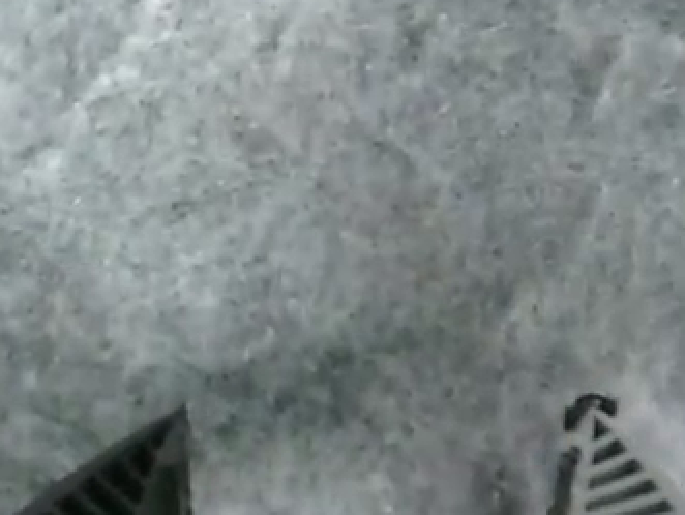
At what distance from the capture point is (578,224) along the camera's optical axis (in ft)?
0.495

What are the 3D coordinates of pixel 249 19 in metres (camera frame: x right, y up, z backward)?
(-0.014, 0.035, -0.140)

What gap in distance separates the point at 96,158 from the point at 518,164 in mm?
65

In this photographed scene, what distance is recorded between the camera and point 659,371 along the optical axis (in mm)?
152

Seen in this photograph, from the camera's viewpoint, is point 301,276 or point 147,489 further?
point 301,276

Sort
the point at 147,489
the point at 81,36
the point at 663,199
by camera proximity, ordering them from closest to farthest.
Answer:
the point at 147,489 < the point at 81,36 < the point at 663,199

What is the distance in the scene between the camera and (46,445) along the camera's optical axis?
12.8cm

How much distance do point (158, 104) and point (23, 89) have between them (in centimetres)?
1.9

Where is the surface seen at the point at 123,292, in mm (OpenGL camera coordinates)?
(-32, -5, -132)

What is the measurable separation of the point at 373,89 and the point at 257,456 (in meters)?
0.058

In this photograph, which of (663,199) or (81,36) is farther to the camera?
(663,199)

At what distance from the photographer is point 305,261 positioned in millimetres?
140

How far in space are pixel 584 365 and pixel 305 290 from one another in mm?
46

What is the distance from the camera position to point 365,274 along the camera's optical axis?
14.2cm

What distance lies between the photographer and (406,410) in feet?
0.464

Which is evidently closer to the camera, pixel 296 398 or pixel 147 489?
pixel 147 489

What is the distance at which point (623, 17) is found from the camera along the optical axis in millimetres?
155

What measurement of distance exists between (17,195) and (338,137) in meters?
0.048

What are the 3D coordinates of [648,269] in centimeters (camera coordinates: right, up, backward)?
(4.8, -0.2, -15.3)

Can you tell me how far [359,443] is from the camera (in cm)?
13.9

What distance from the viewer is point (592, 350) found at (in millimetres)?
150

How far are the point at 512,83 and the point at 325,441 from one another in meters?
0.062

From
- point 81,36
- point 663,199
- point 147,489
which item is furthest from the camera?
point 663,199
